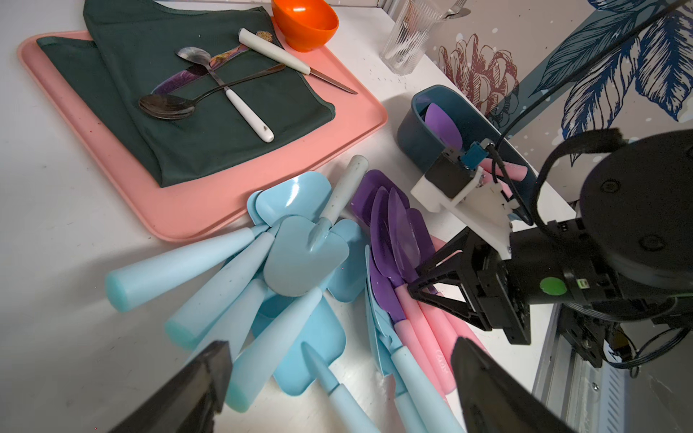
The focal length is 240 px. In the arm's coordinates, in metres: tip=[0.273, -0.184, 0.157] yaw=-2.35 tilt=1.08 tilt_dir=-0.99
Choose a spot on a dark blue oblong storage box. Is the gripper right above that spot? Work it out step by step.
Dark blue oblong storage box: pixel (419, 143)
Going straight down, the gripper lands at: (282, 365)
Offset right in the picture ≈ 0.171 m
Offset up in the picture ≈ 0.279 m
Picture right, in the arm's axes = (cos(yaw), sin(yaw)) = (cos(-2.35), sin(-2.35)) = (-0.703, -0.711)
Picture up, in the arm's axes = (-sin(yaw), cos(yaw)) = (0.711, -0.703)
Move = offset right × picture right + offset up × picture up = 0.171 × (-0.703, -0.711) + 0.279 × (0.711, -0.703) = (0.078, -0.318) m
Goal = tip + move = (0.273, -0.184) + (0.078, -0.318) = (0.351, -0.502) m
Distance to move = √(0.078² + (-0.318)²) = 0.327 m
Lined up (within 0.02 m)? 0.327 ≥ 0.02, so no
